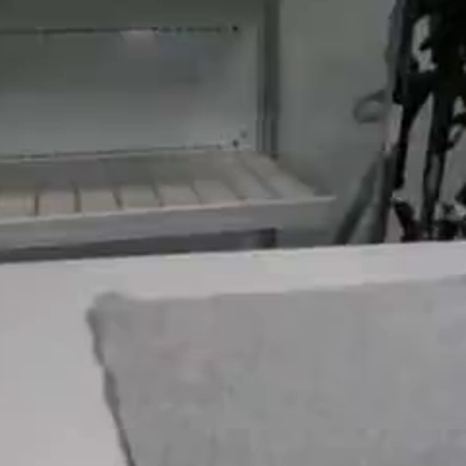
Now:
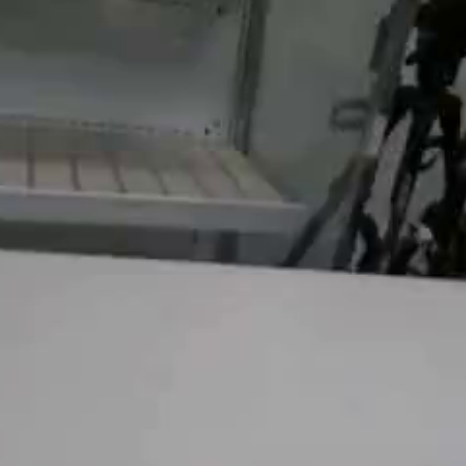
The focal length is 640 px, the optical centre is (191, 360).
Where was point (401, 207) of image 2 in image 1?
[432, 186]
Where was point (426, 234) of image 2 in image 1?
[461, 211]
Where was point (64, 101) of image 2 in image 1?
[101, 133]
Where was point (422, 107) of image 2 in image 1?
[442, 88]
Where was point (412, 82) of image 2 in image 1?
[429, 66]
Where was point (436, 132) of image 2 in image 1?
[459, 110]
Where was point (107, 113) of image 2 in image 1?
[141, 138]
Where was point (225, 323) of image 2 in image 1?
[261, 298]
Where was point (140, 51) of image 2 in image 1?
[165, 77]
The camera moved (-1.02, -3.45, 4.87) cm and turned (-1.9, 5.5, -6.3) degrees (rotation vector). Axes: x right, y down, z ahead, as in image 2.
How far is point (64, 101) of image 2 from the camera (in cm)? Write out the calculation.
Same point in image 1: (101, 133)
Lens distortion: small
Without the rotation = (101, 133) rotated by (1.9, -5.5, 6.3) degrees = (63, 93)
Shift in y = 93 - 101 = -8 px, too small to triangulate
Depth ~ 109.7 cm
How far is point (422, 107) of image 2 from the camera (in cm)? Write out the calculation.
Same point in image 1: (442, 88)
Lens distortion: small
Without the rotation = (442, 88) rotated by (1.9, -5.5, 6.3) degrees = (405, 98)
Shift in x = 405 - 422 = -17 px
Pixels from centre = 405 - 191 = 214 px
Depth = (focal length * move right - pixels from centre * move ahead) / shift = (640 * (-1.02) - 214 * 4.87) / (-17) = (-652.8 - 1042.18) / (-17) = -1694.98 / (-17) = 99.7 cm
